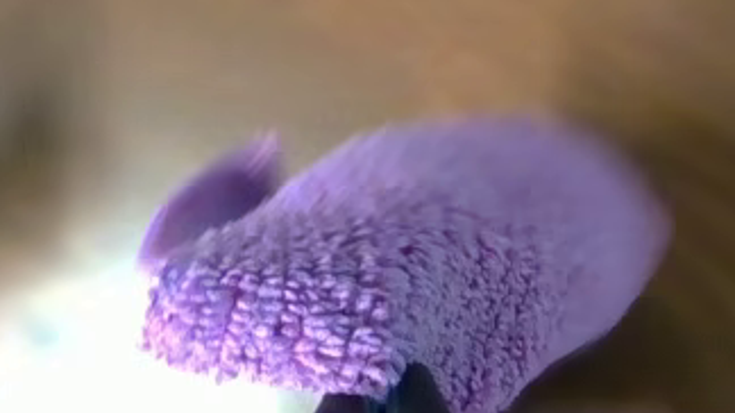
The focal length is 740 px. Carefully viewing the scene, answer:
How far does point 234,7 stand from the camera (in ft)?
1.29

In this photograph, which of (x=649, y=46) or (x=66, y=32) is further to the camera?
(x=66, y=32)

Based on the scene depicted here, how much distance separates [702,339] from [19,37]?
1.293 feet

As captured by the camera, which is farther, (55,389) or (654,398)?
(55,389)

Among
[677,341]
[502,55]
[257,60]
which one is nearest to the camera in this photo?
[677,341]

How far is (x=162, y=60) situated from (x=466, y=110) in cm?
16.8

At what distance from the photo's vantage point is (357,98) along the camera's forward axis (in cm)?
37.6

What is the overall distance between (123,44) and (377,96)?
0.484ft

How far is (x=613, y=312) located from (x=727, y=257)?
58 millimetres

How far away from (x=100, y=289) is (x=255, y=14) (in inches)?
6.59

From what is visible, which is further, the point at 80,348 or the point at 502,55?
the point at 80,348

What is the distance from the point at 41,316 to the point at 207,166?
12.1 centimetres

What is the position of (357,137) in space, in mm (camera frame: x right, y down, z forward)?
(-5, -36, 374)

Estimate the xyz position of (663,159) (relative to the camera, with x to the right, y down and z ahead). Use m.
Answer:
(0.140, -0.022, 0.345)

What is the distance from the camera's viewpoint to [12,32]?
419 millimetres

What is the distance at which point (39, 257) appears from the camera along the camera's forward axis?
0.40 meters

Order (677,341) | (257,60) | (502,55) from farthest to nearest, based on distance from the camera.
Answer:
(257,60) → (502,55) → (677,341)

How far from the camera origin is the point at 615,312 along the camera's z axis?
34.1 centimetres

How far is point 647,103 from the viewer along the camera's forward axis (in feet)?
1.14

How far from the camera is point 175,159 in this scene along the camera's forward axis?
393 mm

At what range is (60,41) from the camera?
412 millimetres

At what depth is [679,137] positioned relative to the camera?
34.4 centimetres

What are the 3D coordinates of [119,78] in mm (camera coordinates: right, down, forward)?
(-136, -71, 403)
